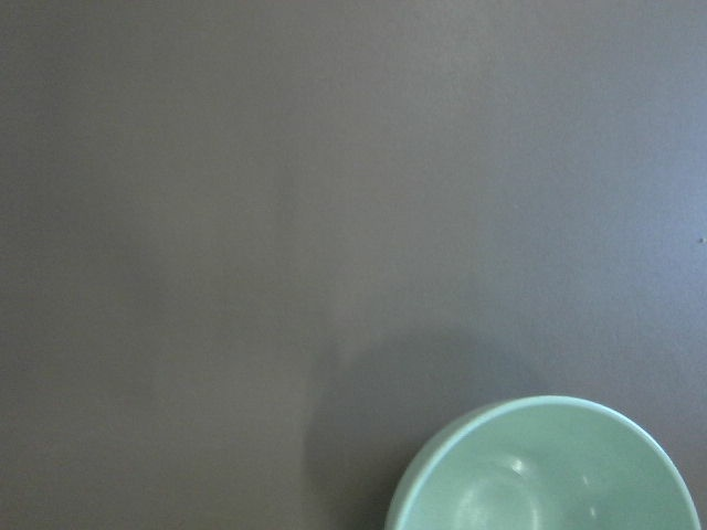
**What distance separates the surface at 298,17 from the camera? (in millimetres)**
289 mm

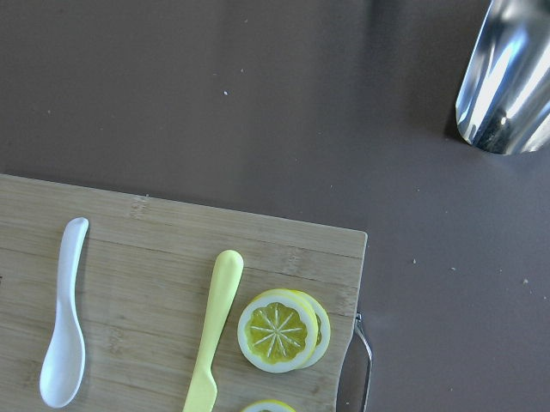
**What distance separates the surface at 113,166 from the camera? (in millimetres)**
348 mm

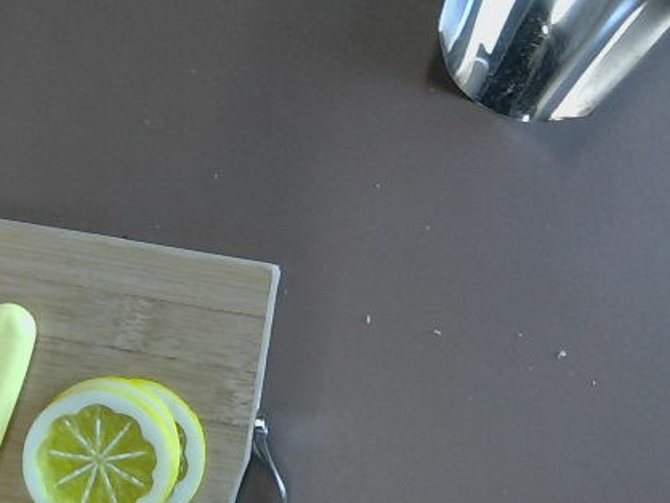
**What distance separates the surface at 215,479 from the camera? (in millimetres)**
297 mm

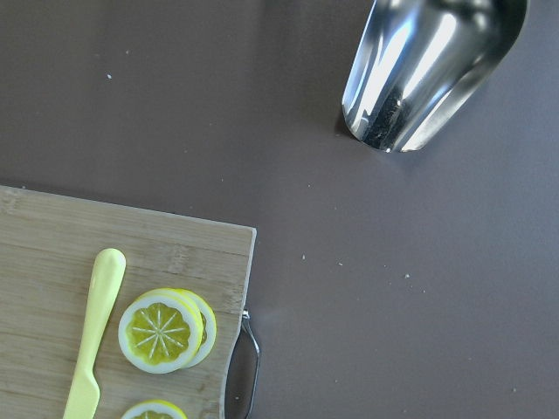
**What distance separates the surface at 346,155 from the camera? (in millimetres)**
309 mm

